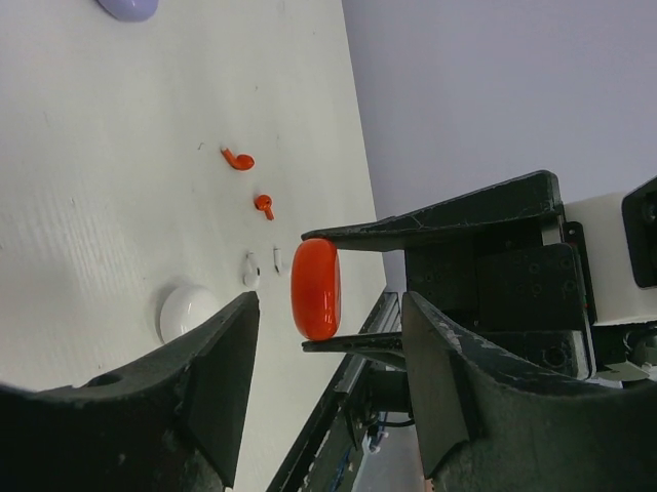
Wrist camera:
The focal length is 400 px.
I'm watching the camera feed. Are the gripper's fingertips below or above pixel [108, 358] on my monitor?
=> Above.
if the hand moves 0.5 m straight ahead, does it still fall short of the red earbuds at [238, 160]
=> No.
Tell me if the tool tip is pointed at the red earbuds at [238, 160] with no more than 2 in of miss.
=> No.
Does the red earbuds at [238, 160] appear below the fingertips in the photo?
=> No.
